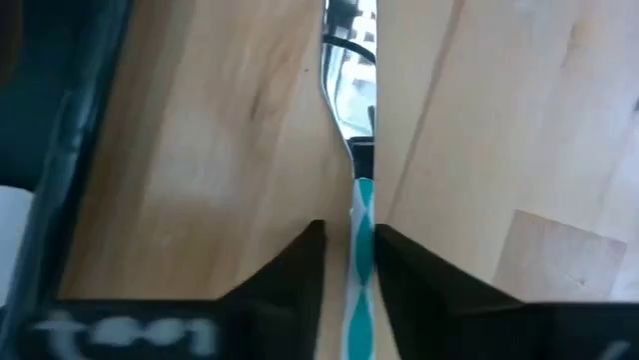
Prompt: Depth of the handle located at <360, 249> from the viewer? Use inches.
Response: around 4.0in

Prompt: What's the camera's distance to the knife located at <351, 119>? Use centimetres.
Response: around 9.7cm

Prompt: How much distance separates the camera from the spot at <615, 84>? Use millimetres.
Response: around 104mm

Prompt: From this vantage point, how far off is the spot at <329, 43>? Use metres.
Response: around 0.094m

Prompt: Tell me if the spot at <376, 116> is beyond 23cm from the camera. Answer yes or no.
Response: no

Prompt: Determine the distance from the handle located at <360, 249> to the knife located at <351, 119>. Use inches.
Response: around 1.6in

